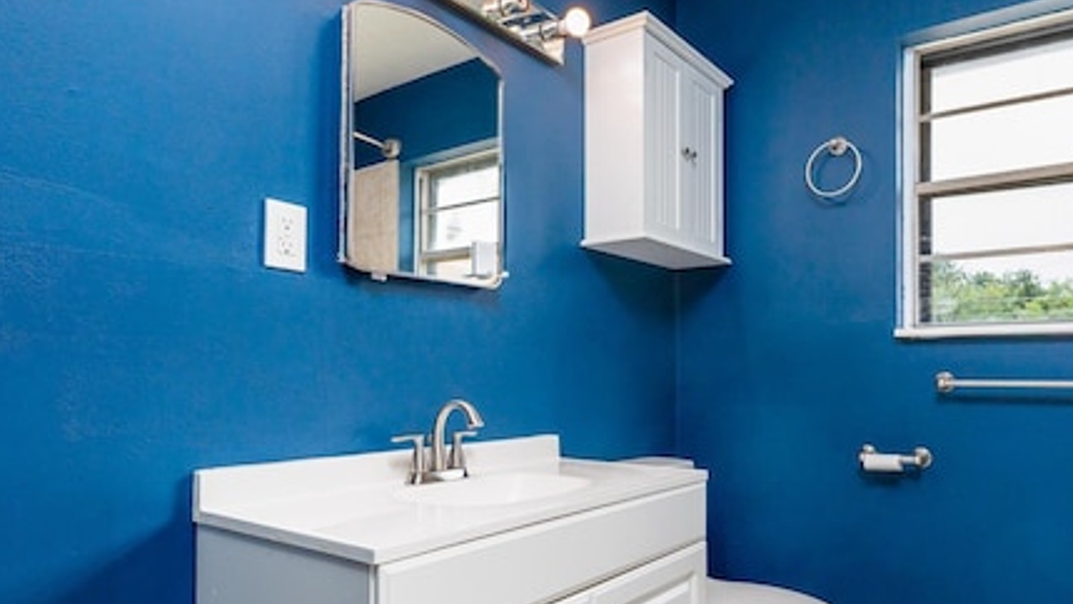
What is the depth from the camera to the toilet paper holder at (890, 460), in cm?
198.4
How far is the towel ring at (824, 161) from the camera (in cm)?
212.4
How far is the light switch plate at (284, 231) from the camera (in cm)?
125.1
